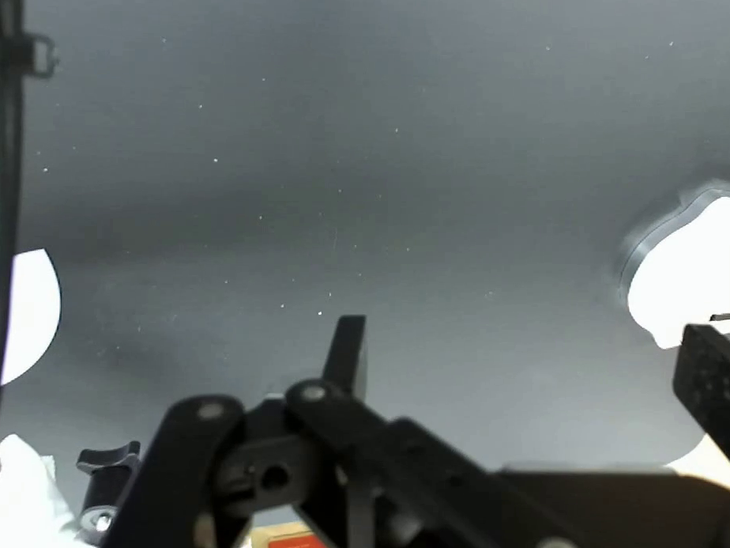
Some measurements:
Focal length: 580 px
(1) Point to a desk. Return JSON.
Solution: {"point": [500, 224]}
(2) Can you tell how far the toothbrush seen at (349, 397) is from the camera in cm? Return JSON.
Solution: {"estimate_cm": null}
